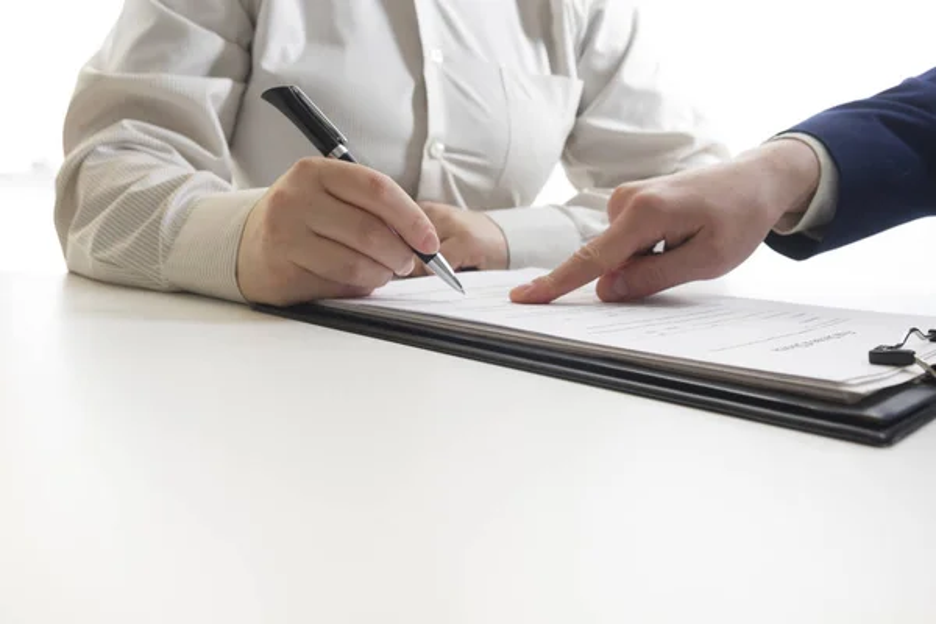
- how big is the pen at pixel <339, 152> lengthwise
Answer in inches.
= 5.8
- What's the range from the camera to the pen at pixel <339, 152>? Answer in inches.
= 25.2
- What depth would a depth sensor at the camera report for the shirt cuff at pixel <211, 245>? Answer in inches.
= 26.3
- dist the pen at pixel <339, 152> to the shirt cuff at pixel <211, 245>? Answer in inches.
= 3.6
